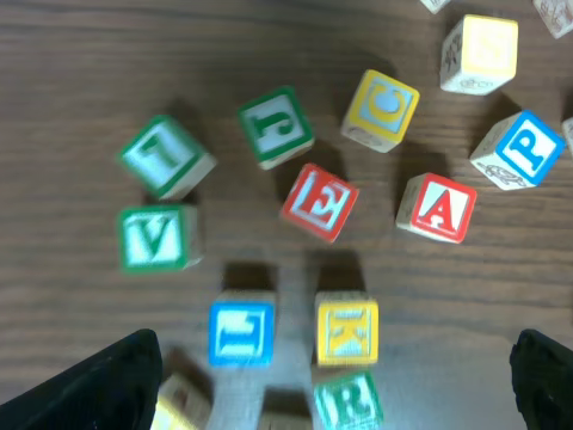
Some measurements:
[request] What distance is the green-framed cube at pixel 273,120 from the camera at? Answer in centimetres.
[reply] 18.8
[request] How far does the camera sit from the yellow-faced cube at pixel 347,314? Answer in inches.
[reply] 7.5
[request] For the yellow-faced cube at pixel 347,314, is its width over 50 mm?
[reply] no
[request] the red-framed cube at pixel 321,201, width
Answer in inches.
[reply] 1.2
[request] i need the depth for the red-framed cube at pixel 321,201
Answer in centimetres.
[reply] 19.1
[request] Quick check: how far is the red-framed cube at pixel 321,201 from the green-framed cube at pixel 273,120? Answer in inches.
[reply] 1.8
